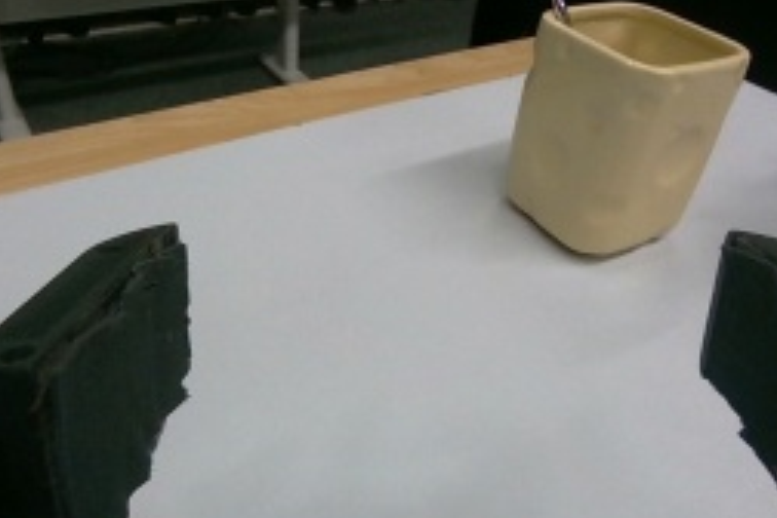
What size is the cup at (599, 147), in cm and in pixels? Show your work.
Physical span ≈ 13.5 cm
Edges: (561, 238), (658, 11)
Apparent span = √((658 - 561)² + (238 - 11)²) = 247 px
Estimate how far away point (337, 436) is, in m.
0.255
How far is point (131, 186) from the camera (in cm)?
37.3
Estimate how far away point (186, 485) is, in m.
0.231
